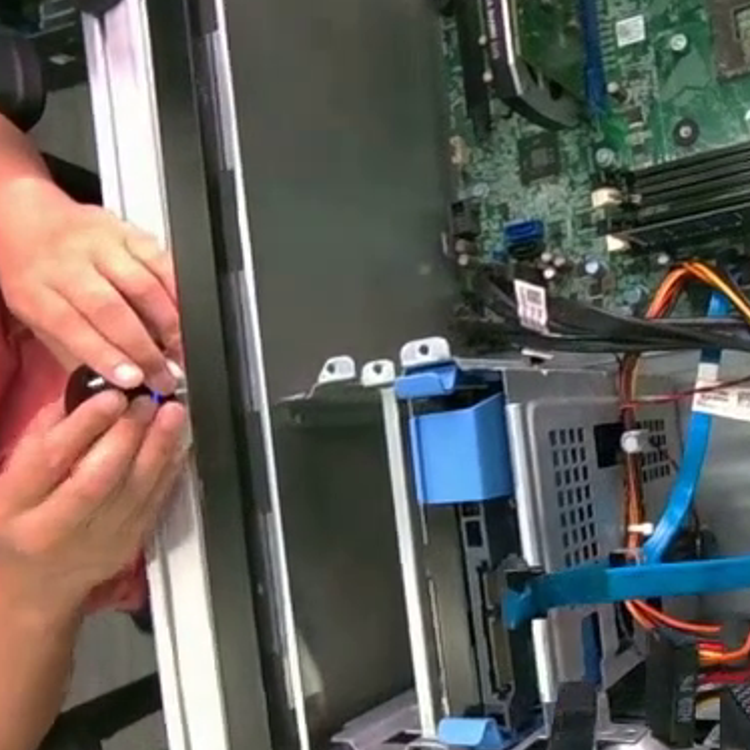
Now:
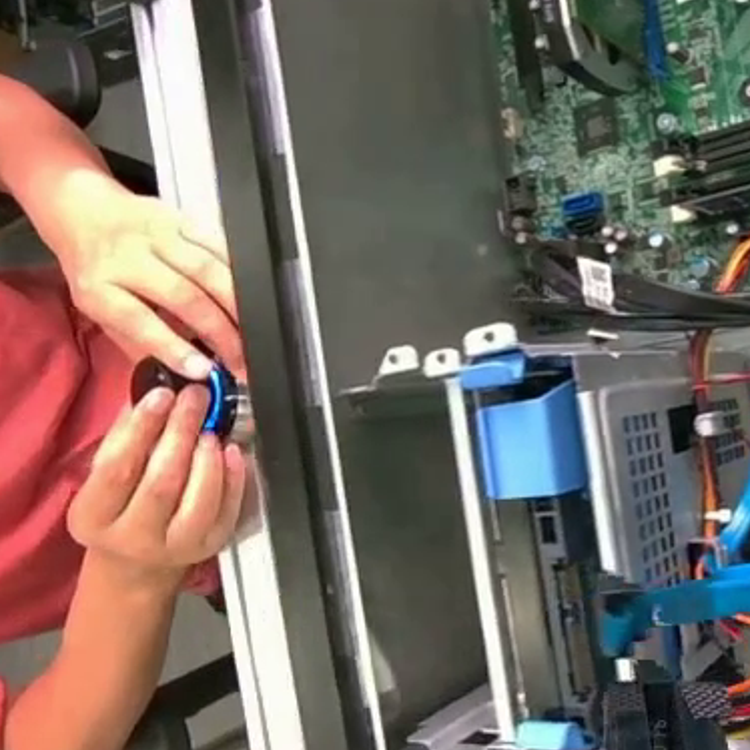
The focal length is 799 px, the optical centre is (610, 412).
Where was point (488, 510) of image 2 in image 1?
[417, 514]
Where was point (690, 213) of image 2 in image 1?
[624, 243]
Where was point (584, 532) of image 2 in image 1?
[508, 536]
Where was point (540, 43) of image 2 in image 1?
[488, 76]
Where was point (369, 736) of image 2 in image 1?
[294, 736]
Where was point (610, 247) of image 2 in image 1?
[549, 272]
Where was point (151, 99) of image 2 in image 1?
[99, 108]
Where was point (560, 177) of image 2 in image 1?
[503, 204]
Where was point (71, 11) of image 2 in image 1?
[15, 12]
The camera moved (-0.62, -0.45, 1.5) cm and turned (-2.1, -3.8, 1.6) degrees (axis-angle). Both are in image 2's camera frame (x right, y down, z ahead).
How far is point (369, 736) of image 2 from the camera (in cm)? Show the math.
Same point in image 1: (294, 736)
Lens distortion: small
Corrected for the turn = (294, 736) rotated by (2.1, 3.8, -1.6) degrees = (366, 703)
Disparity in y = 703 - 736 = -33 px
Pixels from centre = 703 - 412 = 291 px
Depth = (focal length · move down - pixels from centre · move ahead) / disparity = (799 · (-0.45) - 291 · 1.5) / (-33) = (-359.55 - 436.5) / (-33) = -796.05 / (-33) = 24.1 cm
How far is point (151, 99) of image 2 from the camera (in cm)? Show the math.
Same point in image 1: (99, 108)
Lens distortion: too large to triangulate
Estimated depth ≈ 53.5 cm
